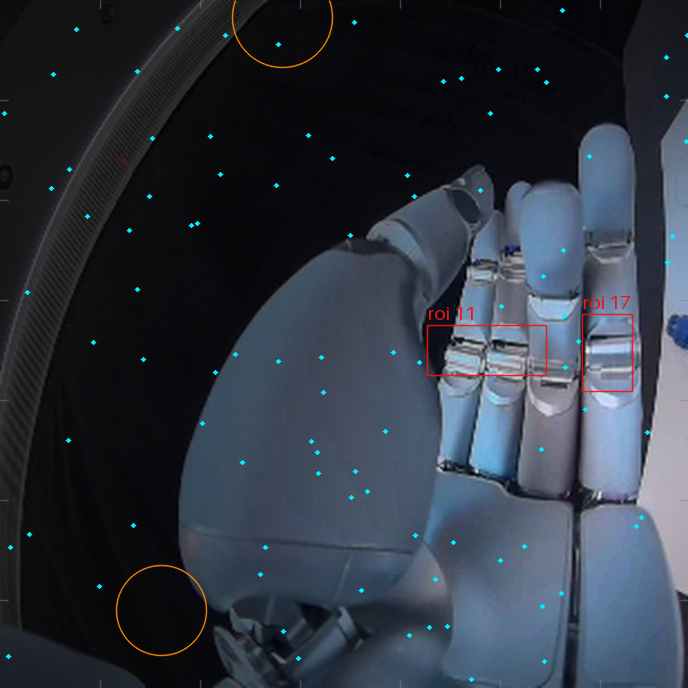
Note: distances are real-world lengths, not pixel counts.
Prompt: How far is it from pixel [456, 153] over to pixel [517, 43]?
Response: ~15.1 inches

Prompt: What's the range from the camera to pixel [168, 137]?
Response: ~43.3 inches

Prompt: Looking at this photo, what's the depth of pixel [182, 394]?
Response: ~30.9 inches

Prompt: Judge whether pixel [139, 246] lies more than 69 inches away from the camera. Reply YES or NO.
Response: NO

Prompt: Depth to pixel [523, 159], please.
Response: ~20.8 inches

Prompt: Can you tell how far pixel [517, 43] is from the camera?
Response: ~22.5 inches

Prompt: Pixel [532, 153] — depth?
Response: ~20.5 inches

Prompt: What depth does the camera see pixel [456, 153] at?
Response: ~23.3 inches

